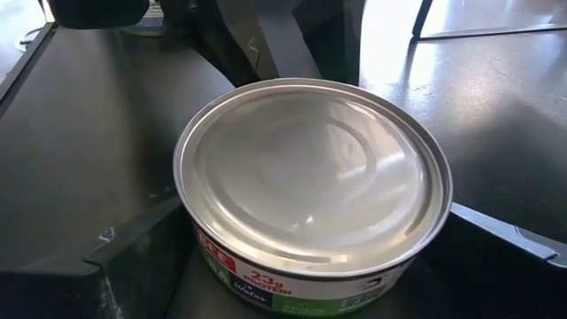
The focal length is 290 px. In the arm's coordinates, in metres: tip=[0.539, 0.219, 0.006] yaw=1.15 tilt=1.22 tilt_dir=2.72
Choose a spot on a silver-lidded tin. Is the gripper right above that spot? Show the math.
Silver-lidded tin: pixel (309, 191)
Where the gripper would land: (311, 209)
Error right in the image ≈ -0.004 m
Error up in the image ≈ -0.014 m (measured parallel to the ground, though from here the point appears above the landing spot)
Image right, in the arm's axes = (cos(yaw), sin(yaw)) = (cos(1.15), sin(1.15)) = (0.408, 0.913)
Image up, in the arm's axes = (-sin(yaw), cos(yaw)) = (-0.913, 0.408)
Move = error right × image right + error up × image up = -0.004 × (0.408, 0.913) + (-0.014) × (-0.913, 0.408) = (0.011, -0.009) m
Target = tip + move = (0.539, 0.219) + (0.011, -0.009) = (0.550, 0.210) m
Distance to move = √(0.011² + (-0.009)²) = 0.014 m
Lined up (within 0.02 m)? 0.014 < 0.02, so yes
